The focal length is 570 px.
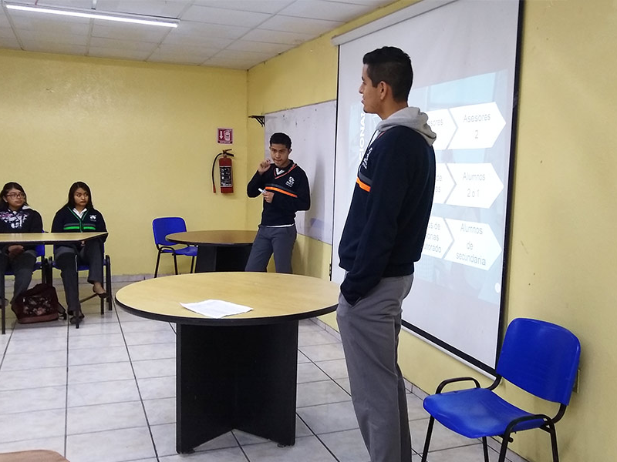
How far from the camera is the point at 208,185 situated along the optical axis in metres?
7.42

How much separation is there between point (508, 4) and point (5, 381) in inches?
150

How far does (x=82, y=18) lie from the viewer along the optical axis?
4868 millimetres

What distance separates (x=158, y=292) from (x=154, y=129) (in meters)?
4.66

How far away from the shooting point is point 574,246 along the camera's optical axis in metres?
2.50

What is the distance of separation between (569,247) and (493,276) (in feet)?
1.69

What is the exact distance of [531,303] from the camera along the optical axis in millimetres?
2747

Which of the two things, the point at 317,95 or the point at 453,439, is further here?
the point at 317,95

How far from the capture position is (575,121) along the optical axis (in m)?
2.48

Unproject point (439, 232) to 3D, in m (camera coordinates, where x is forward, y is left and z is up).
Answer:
(3.44, -0.79, -0.01)

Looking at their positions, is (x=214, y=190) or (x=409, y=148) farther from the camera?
(x=214, y=190)

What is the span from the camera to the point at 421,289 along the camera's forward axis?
3655 mm

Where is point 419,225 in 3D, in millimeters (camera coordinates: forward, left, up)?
(2280, -447, 23)

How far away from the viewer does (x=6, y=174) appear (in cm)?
650

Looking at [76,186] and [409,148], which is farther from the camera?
[76,186]

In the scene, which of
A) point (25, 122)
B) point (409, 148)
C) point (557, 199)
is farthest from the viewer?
point (25, 122)

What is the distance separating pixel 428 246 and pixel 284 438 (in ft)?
4.76

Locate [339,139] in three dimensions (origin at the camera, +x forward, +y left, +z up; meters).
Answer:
(4.73, -0.26, 0.76)

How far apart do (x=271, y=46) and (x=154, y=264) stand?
316cm

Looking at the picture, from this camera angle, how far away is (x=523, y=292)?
2.80 meters

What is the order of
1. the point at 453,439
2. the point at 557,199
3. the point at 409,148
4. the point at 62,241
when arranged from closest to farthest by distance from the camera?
the point at 409,148
the point at 557,199
the point at 453,439
the point at 62,241

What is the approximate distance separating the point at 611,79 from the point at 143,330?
162 inches

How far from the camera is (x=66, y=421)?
3196mm
